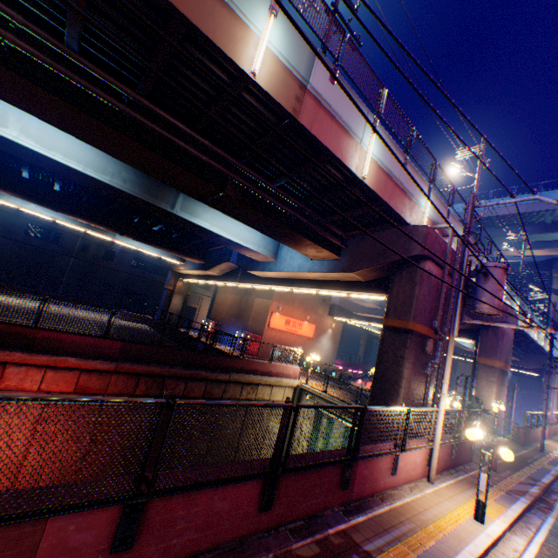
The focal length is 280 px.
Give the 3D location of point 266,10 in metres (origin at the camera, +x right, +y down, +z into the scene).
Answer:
(-0.33, -6.91, 7.20)

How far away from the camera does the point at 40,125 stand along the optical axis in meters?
11.2

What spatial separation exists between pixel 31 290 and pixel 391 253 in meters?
32.9

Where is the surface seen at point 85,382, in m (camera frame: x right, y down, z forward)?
(-8.28, 4.43, 11.96)

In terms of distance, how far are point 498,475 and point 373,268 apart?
31.7 feet

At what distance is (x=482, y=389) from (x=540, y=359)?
31.9m

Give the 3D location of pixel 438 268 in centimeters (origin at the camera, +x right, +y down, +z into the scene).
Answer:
(725, -46, 1272)

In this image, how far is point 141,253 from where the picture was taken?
142 ft

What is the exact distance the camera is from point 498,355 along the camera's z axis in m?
20.3

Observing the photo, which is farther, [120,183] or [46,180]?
[46,180]

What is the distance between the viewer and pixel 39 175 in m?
19.1

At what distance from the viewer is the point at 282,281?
2009 cm

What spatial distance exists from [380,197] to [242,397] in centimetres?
1356

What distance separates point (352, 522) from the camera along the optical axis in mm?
5812

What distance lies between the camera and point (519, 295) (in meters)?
18.7

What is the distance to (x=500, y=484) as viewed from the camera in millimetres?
10242

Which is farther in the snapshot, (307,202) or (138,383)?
(138,383)

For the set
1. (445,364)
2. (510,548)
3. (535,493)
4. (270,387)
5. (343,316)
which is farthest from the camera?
(343,316)

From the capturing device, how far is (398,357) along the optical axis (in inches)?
460

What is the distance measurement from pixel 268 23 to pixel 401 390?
42.3ft

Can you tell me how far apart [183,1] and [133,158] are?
5052 millimetres

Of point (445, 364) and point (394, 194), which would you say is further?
point (394, 194)

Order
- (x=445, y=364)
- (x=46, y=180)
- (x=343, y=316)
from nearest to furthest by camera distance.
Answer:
(x=445, y=364) → (x=46, y=180) → (x=343, y=316)
